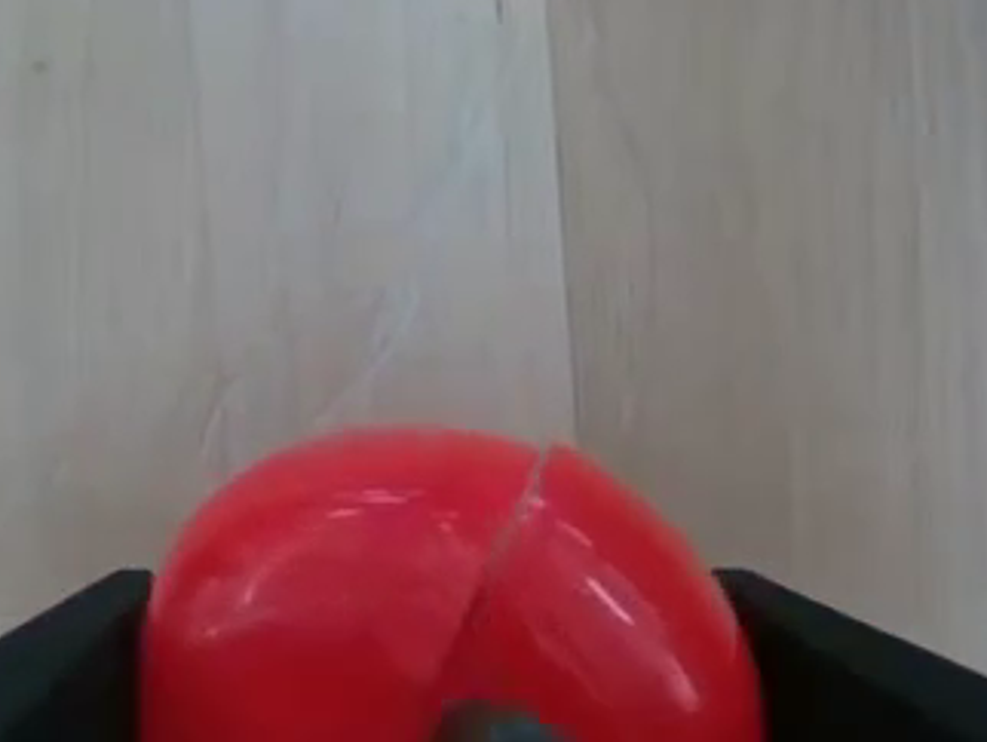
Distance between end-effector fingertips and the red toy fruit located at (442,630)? 1.3 inches from the fingertips.
